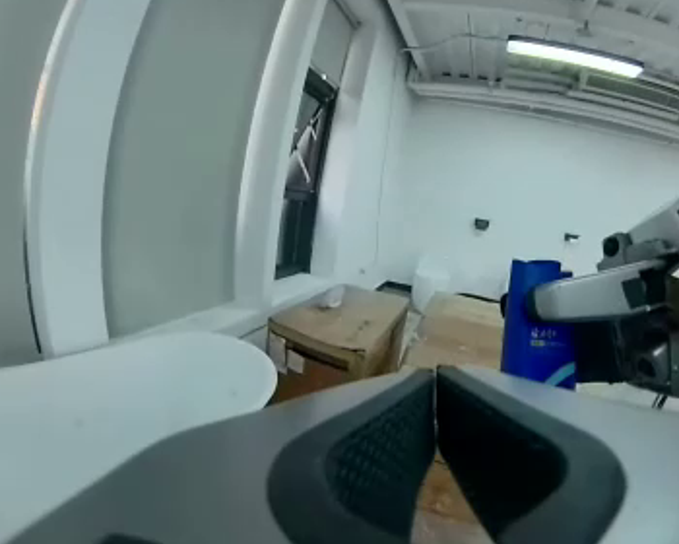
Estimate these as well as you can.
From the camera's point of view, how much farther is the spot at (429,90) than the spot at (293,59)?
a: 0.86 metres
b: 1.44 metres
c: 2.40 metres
b: 1.44 metres
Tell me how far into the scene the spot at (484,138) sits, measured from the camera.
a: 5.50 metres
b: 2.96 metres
b: 2.96 metres
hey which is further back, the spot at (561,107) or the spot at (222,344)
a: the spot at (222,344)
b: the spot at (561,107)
b: the spot at (561,107)
